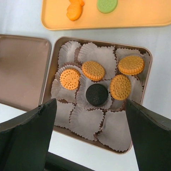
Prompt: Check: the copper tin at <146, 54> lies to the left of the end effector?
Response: no

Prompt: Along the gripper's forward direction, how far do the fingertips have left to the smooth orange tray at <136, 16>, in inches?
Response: 8.1 inches

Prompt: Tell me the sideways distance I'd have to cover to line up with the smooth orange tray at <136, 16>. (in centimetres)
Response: right: 9.2 centimetres

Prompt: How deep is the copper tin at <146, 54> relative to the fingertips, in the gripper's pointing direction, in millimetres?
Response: 106 millimetres

